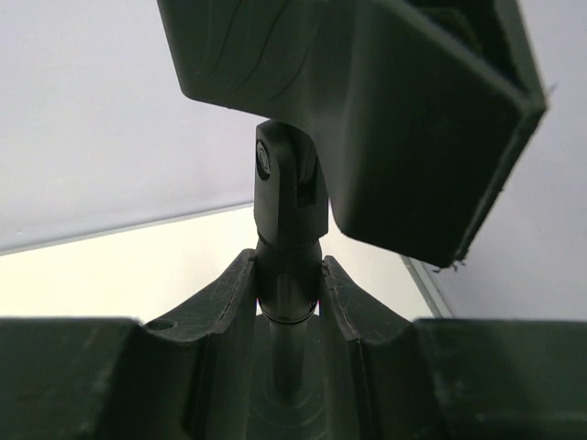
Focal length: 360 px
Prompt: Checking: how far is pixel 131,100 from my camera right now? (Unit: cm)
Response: 27.3 centimeters.

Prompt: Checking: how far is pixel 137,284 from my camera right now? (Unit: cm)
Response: 31.6 centimeters.

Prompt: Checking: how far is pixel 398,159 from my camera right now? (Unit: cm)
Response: 6.2 centimeters.

